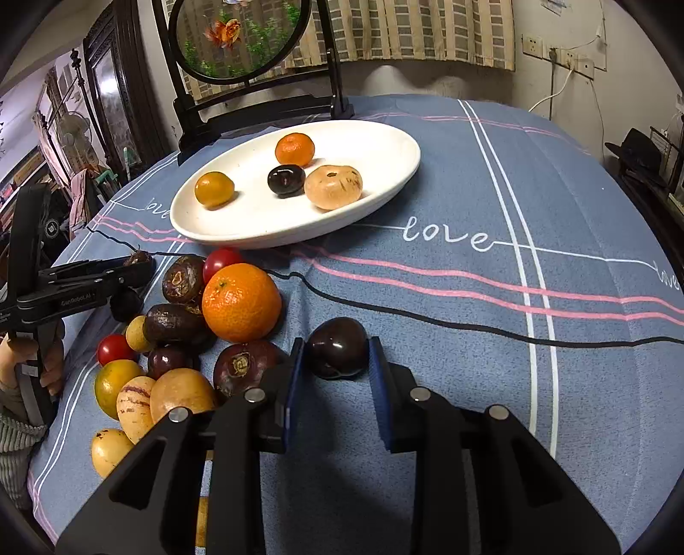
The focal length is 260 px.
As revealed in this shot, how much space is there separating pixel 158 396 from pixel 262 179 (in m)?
0.252

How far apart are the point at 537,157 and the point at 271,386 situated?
13.73 inches

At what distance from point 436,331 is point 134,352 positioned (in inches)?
7.98

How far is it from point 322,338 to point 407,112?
0.421 meters

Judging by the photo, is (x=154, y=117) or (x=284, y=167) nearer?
(x=284, y=167)

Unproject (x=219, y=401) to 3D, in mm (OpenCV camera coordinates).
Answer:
(-56, 58, 105)

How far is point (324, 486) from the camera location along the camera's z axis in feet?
0.275

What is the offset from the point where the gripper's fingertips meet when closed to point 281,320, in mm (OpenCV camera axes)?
(-35, -12, 20)

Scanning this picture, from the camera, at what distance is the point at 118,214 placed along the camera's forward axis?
1.058 feet

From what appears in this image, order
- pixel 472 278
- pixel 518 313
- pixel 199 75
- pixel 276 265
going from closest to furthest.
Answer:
pixel 518 313 < pixel 472 278 < pixel 276 265 < pixel 199 75

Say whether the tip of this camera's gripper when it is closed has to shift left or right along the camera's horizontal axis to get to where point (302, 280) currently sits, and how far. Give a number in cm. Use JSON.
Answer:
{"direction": "left", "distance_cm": 2.4}

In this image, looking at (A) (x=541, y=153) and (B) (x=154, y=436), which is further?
(A) (x=541, y=153)

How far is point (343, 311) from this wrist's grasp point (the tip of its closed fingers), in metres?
0.026

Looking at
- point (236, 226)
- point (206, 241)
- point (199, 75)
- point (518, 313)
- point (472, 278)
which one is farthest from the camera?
point (199, 75)

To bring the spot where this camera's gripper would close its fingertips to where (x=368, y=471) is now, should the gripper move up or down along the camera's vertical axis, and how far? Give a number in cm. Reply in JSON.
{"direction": "down", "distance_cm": 4.3}

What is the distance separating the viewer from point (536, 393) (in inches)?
3.53

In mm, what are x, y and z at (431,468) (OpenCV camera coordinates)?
(21, 44, 46)

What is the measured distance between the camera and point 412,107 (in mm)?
389

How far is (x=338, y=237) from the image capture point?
19.1 cm

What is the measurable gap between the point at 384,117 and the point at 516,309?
14.61 inches

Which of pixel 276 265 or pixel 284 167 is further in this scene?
pixel 284 167

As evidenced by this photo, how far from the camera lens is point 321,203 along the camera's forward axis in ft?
0.630

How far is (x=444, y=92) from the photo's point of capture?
757mm

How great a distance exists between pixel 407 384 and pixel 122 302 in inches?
8.84

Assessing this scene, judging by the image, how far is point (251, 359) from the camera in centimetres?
11.7

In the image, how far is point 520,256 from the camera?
0.144 m

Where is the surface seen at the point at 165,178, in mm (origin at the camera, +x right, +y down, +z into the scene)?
(-326, -189, 390)
